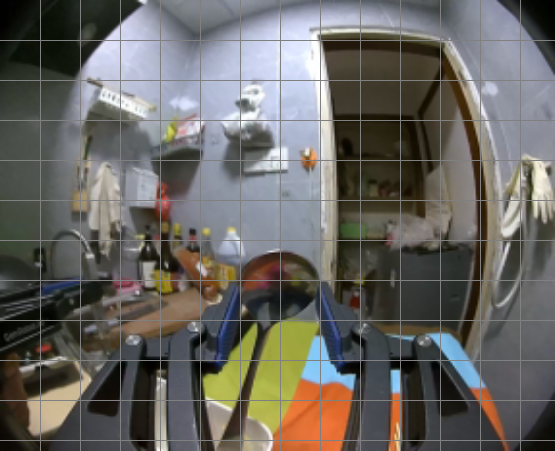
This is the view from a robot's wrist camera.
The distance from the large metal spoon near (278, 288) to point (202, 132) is 94.8 centimeters.
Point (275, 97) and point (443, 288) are 125.7 centimeters apart.
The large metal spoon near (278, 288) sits 11.1 centimeters from the camera.
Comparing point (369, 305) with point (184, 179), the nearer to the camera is point (184, 179).
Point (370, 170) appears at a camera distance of 183.4 centimeters.
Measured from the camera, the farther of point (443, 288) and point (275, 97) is point (443, 288).
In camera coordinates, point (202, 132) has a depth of 85.5 centimeters.
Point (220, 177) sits 83.4 centimeters from the camera.
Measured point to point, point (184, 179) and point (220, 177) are 20.2 centimeters apart.
